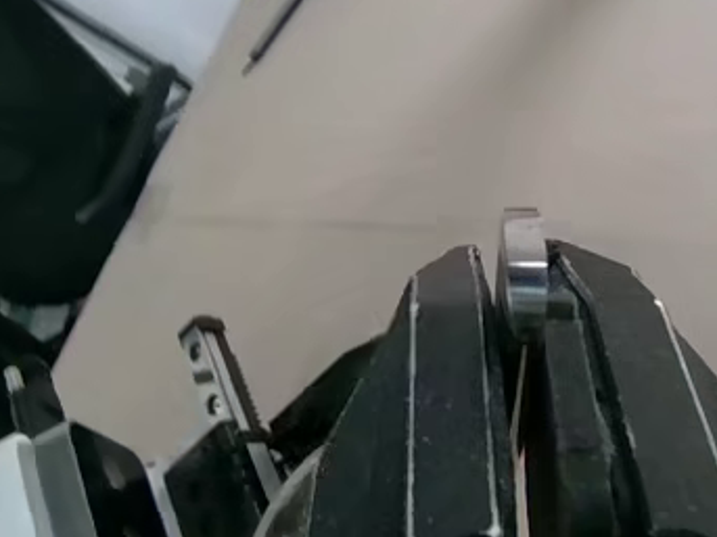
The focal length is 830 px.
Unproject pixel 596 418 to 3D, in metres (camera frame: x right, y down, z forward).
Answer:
(0.019, 0.012, 0.065)

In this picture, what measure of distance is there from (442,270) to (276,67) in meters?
0.588

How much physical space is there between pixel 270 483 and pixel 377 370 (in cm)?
16.6

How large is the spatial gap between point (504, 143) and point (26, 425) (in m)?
0.244

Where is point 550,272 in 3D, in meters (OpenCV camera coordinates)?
(0.020, 0.000, 0.085)

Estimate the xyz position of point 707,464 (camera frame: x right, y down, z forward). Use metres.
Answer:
(0.026, 0.015, 0.061)

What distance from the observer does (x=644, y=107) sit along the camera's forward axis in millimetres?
321

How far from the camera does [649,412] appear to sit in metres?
0.064

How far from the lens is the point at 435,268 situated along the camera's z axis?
8.7 centimetres

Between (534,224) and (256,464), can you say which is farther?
(256,464)

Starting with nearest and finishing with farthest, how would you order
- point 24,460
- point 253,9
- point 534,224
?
point 534,224, point 24,460, point 253,9

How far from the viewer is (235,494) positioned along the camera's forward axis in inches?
8.99

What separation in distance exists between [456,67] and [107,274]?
424 millimetres

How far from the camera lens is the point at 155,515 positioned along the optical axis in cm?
21.9

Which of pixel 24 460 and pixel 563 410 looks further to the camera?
pixel 24 460

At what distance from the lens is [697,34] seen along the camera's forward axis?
314mm

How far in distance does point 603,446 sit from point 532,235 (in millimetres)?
25

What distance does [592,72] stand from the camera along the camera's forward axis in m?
0.354

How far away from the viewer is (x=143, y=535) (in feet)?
0.681

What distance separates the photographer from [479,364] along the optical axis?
7.0 cm

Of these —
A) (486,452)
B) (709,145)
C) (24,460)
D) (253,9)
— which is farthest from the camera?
(253,9)

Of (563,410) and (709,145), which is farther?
(709,145)
